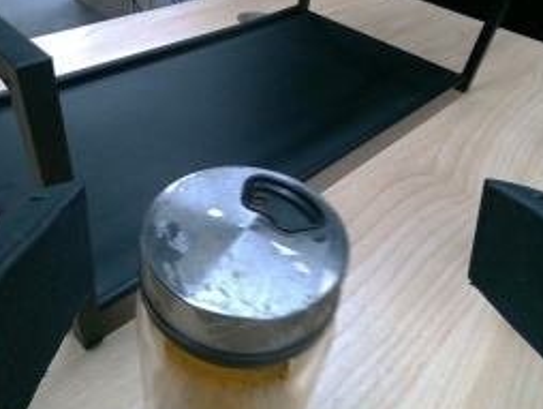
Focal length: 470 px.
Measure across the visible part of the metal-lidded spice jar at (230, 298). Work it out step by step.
Actual size ≈ 5.3 cm
Opposite edges: (142, 298), (336, 298)
Size in pixels = 336 − 142 = 194 px
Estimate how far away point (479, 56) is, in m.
0.435
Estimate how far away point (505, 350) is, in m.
0.240
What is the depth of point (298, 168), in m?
0.326
